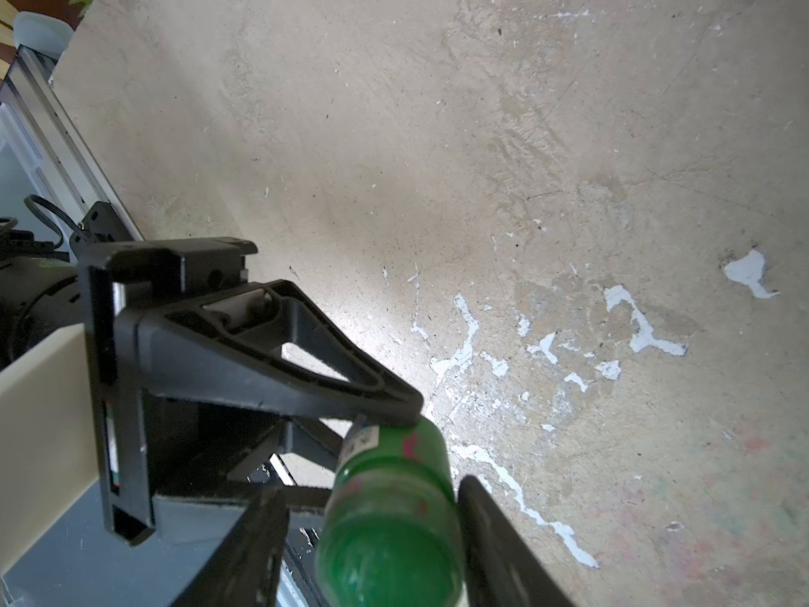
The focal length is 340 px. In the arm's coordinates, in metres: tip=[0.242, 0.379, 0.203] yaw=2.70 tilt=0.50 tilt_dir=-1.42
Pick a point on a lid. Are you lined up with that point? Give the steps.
Lid: pixel (390, 552)
Where the gripper would land: (371, 497)
Error right in the image: about 0.010 m
Error up in the image: about 0.002 m
Image right, in the arm's axes = (cos(yaw), sin(yaw)) = (cos(2.70), sin(2.70)) = (-0.904, 0.427)
Image up, in the arm's axes = (-sin(yaw), cos(yaw)) = (-0.427, -0.904)
Move = error right * image right + error up * image up = 0.010 * (-0.904, 0.427) + 0.002 * (-0.427, -0.904) = (-0.010, 0.002) m
New position = tip + move = (0.242, 0.379) + (-0.010, 0.002) = (0.232, 0.381) m
Length of the move = sqrt((-0.010)^2 + 0.002^2) = 0.010 m
Lined up (within 0.02 m)? 0.010 < 0.02, so yes
